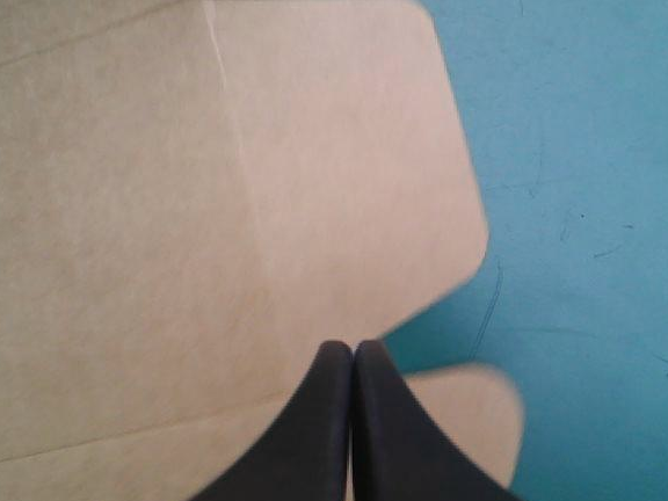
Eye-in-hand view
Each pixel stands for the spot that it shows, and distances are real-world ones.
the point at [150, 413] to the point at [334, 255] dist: 4.3 in
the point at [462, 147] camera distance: 10.0 in
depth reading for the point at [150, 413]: 10.4 in
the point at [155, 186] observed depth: 10.6 in
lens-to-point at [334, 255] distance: 10.1 in
